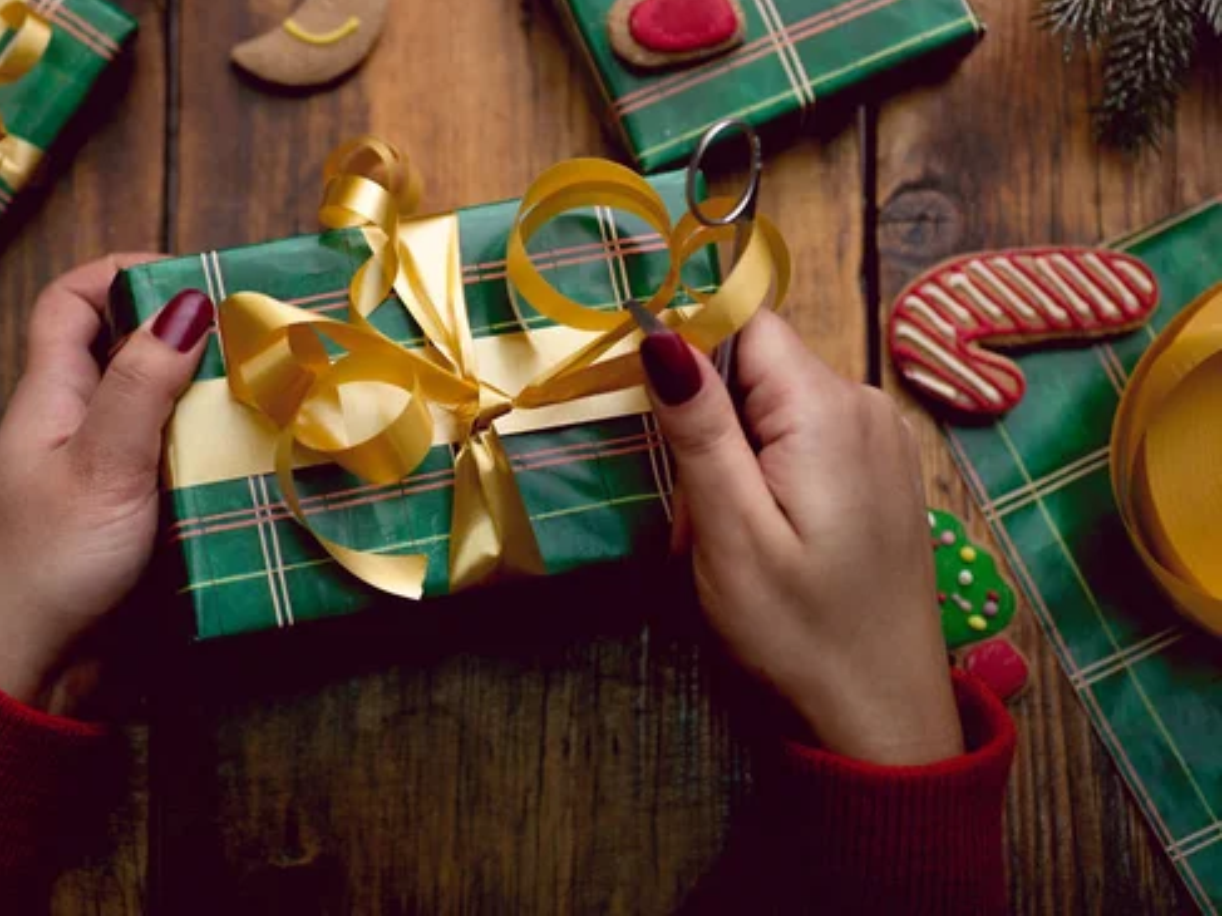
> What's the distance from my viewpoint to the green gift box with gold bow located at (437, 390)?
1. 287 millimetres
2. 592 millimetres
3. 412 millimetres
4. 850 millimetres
2
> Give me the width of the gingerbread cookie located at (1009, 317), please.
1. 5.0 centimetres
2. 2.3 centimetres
1
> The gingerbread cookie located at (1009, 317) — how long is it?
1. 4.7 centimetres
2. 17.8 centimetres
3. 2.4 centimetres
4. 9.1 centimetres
4
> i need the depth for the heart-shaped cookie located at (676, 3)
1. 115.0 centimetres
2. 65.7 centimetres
2
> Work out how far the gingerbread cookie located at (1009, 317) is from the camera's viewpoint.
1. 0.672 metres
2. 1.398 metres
1
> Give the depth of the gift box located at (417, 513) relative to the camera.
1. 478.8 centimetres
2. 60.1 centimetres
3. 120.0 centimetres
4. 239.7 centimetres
2
